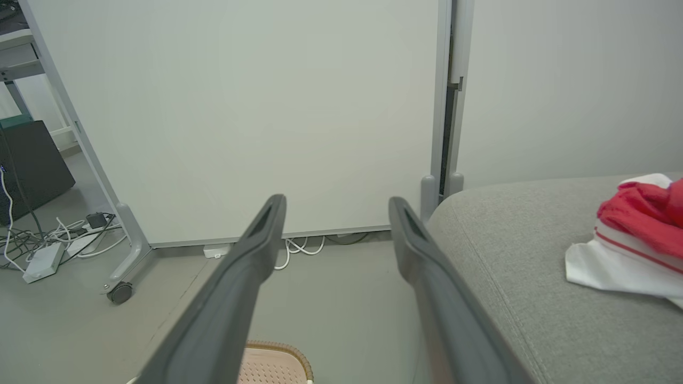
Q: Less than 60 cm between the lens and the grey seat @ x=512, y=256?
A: yes
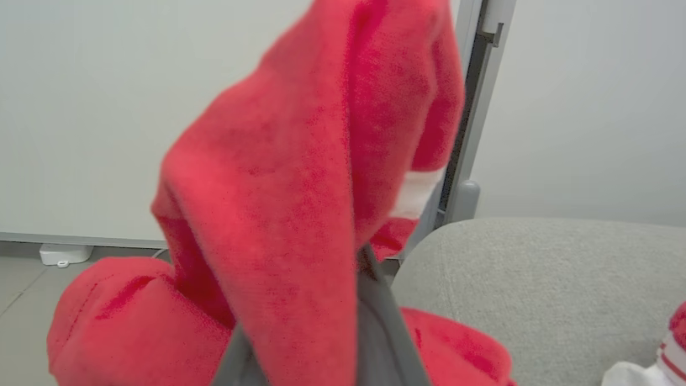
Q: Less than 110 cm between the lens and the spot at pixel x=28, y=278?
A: yes
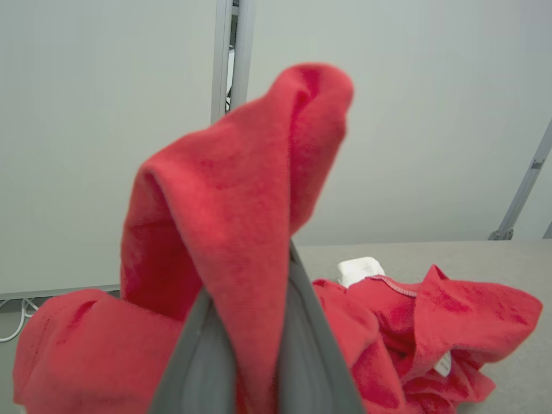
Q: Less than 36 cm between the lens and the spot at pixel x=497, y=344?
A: yes
